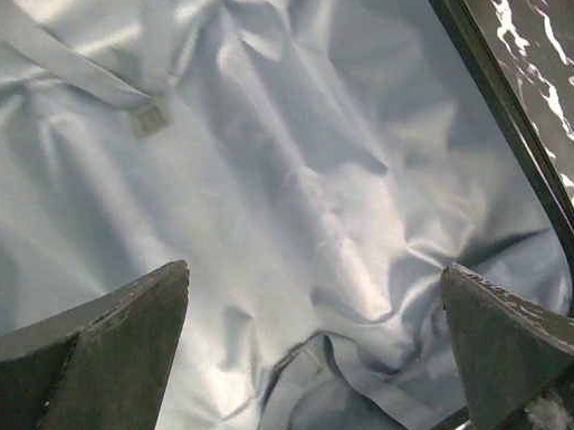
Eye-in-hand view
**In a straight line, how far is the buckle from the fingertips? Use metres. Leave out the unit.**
0.256

